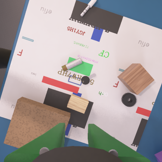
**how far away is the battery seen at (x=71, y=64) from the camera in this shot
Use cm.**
41.6cm

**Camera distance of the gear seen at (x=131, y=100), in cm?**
43.3cm

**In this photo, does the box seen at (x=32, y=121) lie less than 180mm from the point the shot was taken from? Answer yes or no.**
no

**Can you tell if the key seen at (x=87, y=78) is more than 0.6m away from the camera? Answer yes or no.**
no

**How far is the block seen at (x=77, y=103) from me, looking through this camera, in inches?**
16.3in

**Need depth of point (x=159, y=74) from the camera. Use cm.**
44.2cm

